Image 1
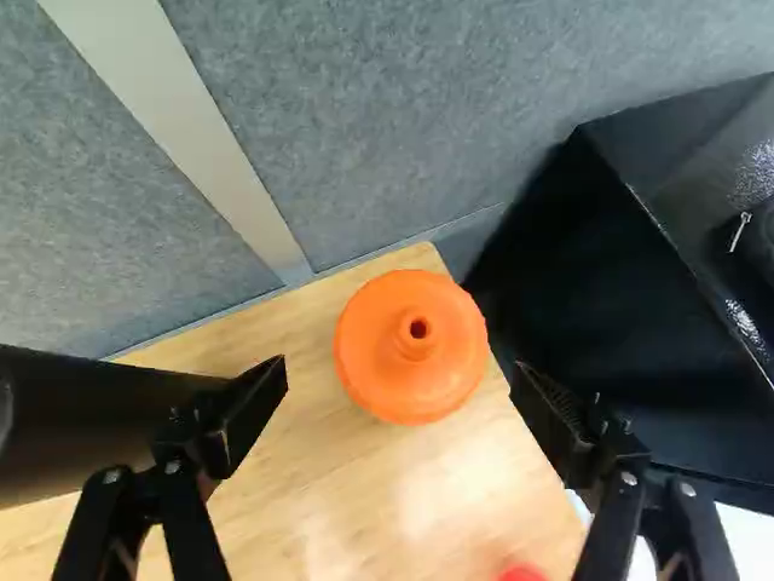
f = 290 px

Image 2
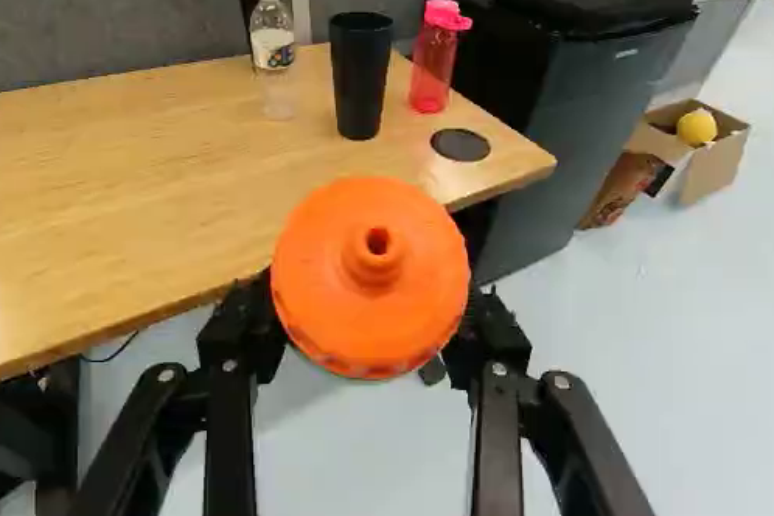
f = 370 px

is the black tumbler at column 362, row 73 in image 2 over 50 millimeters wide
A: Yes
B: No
A
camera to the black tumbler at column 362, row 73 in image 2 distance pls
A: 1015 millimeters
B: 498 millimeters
B
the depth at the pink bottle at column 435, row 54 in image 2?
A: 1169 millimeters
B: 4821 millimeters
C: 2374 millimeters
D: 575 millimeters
D
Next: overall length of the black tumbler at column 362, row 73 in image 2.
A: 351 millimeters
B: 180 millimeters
B
